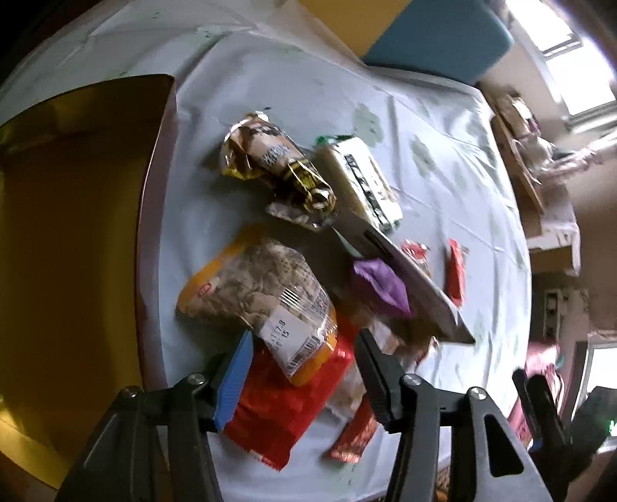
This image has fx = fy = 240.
When you look at this picture and think about how far things are from the camera, which would you say is nearer, pixel (216, 311) or pixel (393, 162)?
Answer: Pixel (216, 311) sits closer.
Measure pixel (208, 151) to pixel (187, 370), straight line.
Answer: That's roughly 15.6 centimetres.
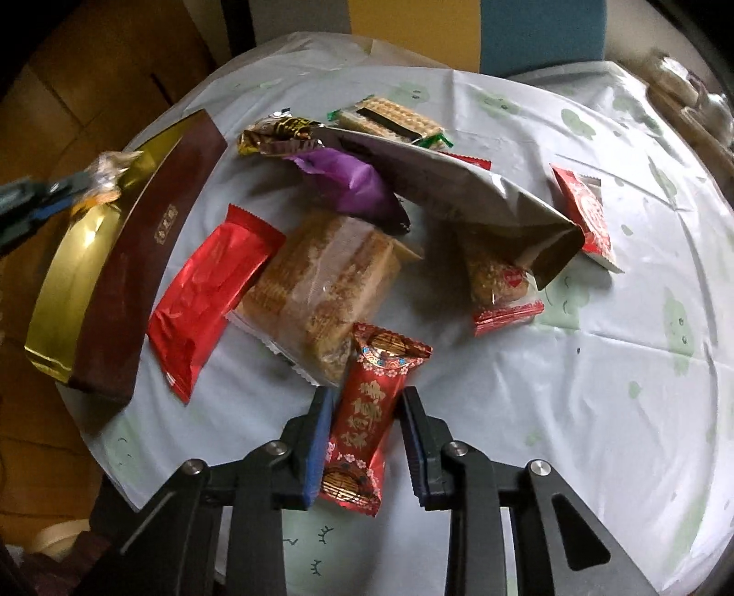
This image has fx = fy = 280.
When you look at this picture and think about how far things are from the camera, which would you say is nearer, pixel (197, 336) or pixel (520, 216)?
Answer: Pixel (520, 216) sits closer.
Measure pixel (481, 543) to pixel (543, 369), straight line.
Answer: That's roughly 10.6 centimetres.
